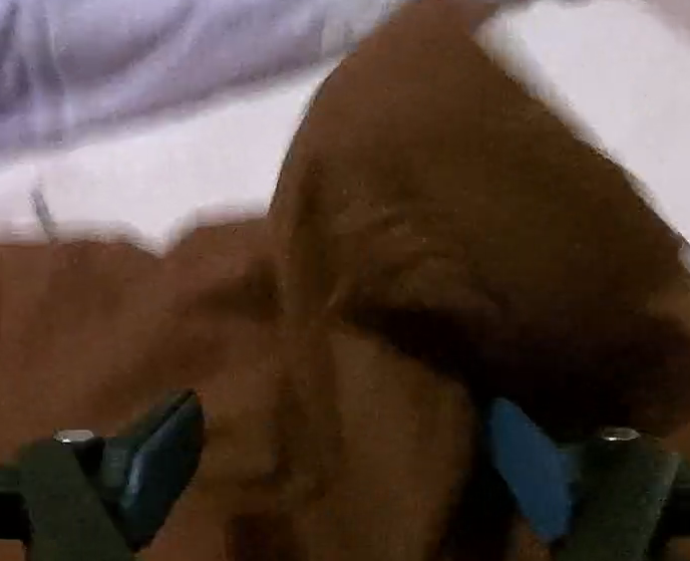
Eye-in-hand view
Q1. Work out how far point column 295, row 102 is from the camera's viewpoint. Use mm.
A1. around 389 mm

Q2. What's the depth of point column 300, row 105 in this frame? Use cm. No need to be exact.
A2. around 38 cm

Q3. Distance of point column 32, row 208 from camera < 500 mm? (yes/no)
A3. yes

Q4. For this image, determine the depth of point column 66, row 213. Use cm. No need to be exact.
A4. around 36 cm

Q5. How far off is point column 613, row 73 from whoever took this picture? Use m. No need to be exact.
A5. around 0.34 m

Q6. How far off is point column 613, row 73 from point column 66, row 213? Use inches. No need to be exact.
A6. around 11 in

